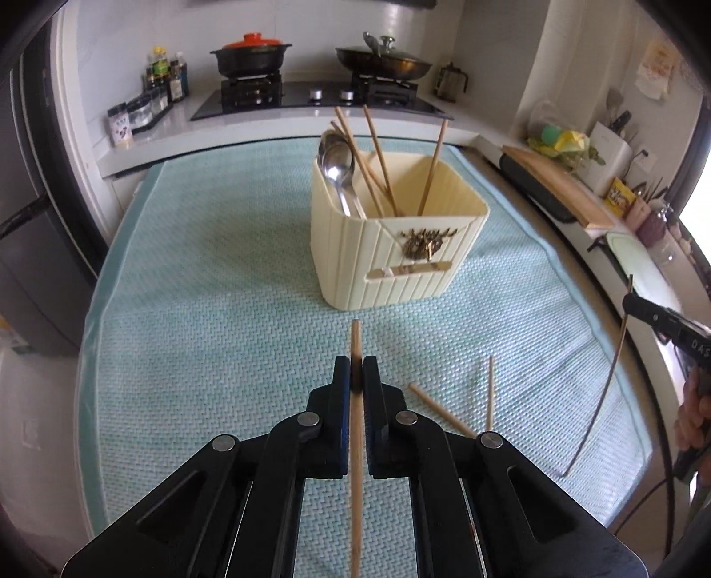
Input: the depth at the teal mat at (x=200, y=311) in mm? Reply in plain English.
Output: It's 271mm away.
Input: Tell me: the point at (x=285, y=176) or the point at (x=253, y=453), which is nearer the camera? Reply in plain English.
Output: It's the point at (x=253, y=453).
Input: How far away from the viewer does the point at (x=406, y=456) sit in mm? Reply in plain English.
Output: The point at (x=406, y=456) sits about 66mm away.
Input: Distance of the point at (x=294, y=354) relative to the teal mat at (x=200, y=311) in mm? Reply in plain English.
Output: It comes to 119mm.
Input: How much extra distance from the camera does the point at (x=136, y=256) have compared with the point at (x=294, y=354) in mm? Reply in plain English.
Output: Roughly 43mm farther from the camera.
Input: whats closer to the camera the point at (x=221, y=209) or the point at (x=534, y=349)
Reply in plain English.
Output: Closer: the point at (x=534, y=349)
